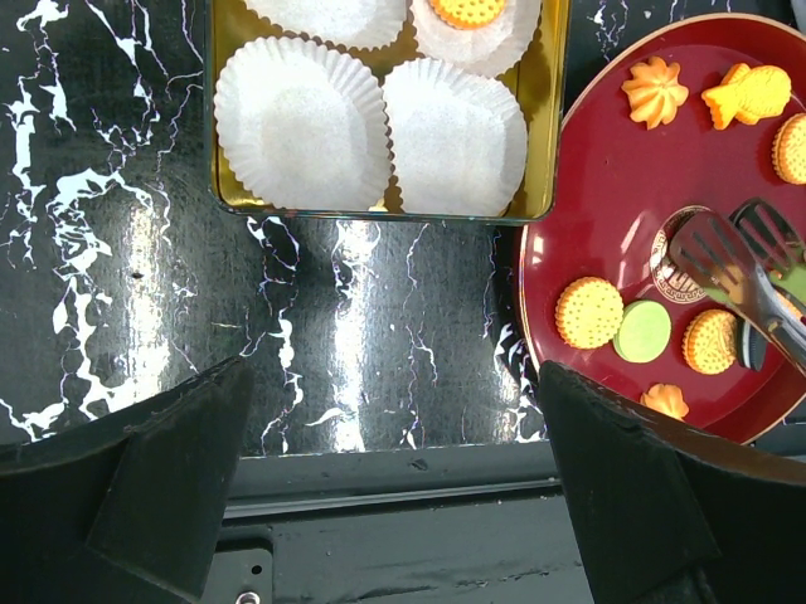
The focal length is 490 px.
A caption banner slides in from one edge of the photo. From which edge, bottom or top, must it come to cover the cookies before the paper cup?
Bottom.
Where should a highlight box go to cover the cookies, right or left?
Right.
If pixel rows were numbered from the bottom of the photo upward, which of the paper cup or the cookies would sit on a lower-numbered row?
The cookies.
